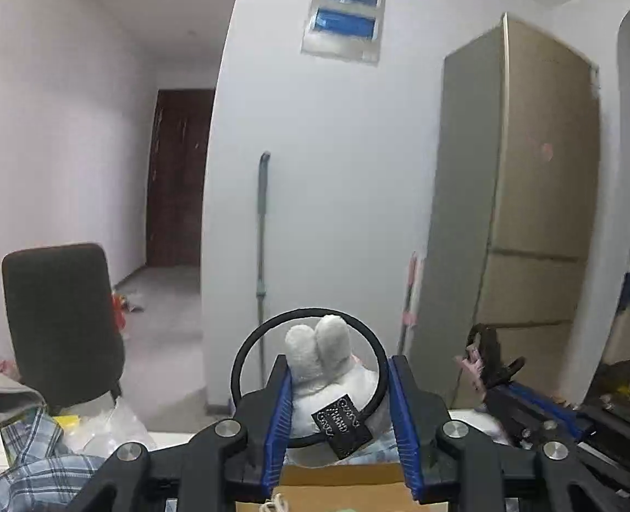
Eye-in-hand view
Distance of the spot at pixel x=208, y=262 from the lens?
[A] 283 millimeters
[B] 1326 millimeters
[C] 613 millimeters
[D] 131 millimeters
B
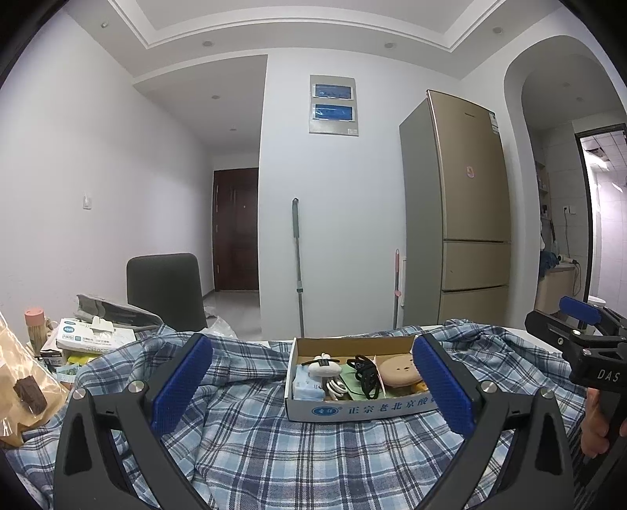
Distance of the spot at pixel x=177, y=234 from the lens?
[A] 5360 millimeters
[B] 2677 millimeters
B
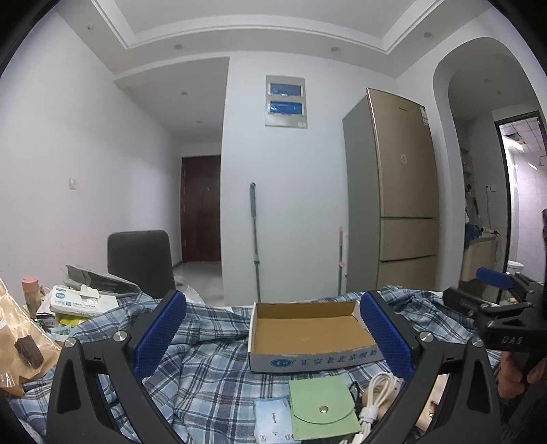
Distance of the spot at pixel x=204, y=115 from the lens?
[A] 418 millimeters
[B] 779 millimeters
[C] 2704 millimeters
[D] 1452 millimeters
C
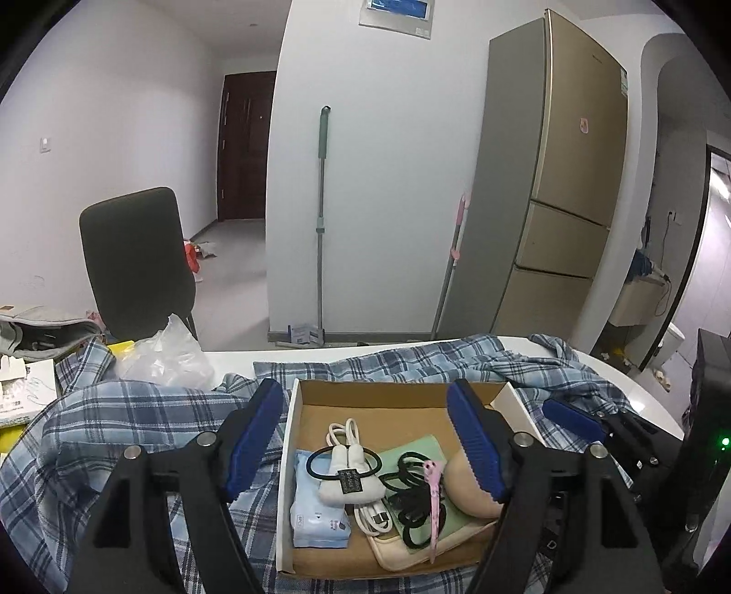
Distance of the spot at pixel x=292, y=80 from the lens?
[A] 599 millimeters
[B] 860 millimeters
B
